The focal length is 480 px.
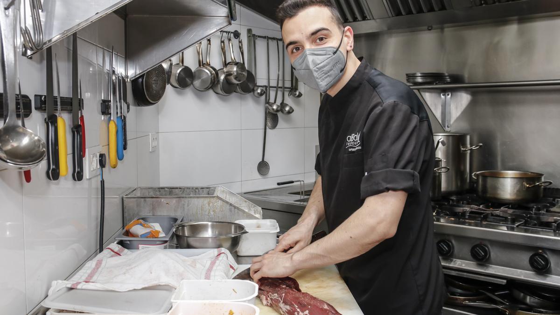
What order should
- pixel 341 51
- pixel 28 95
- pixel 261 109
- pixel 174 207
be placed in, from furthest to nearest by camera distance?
pixel 261 109 → pixel 174 207 → pixel 341 51 → pixel 28 95

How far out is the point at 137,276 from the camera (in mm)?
1205

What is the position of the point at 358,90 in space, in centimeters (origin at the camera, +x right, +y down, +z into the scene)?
(23, -20, 143)

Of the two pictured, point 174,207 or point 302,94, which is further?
point 302,94

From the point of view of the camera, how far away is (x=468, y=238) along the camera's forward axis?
2.00m

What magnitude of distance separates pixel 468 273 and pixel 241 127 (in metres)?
1.62

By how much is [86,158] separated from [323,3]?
84 centimetres

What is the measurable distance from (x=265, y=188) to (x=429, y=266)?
1.85m

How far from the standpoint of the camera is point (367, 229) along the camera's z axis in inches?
47.9

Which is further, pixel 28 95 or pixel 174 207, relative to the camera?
pixel 174 207

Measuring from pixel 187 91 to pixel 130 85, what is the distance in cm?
74

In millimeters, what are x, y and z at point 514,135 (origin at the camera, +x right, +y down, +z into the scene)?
(1263, -121, 2602)

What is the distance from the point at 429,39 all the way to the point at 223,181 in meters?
1.50

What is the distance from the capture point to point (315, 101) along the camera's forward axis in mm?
3432

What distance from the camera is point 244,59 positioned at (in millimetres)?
3023

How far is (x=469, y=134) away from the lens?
261cm

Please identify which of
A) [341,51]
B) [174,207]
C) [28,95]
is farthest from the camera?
[174,207]

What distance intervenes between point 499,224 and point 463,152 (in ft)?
1.94

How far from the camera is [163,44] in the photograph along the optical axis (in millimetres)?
1864

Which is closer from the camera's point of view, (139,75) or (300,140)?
(139,75)

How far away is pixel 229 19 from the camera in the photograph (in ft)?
5.50

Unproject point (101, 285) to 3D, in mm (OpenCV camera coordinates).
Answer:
(-424, 304, 1147)

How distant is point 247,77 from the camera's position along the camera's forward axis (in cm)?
295
